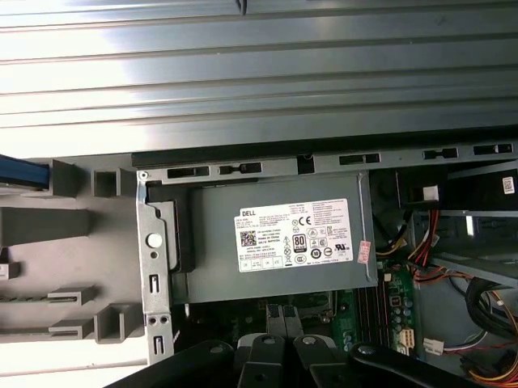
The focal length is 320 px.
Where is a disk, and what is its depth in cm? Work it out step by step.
Pixel: (23, 173)
Edge pixels: (21, 185), (26, 161)
Size in the image = √((26 − 21)² + (185 − 161)²) = 25 px
Physical size ≈ 2.3 cm
Depth = focal length × physical size / size in the image = 320 × 2.3 / 25 = 29.4 cm
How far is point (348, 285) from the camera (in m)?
0.215
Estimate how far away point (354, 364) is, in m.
0.098
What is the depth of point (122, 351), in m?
0.363
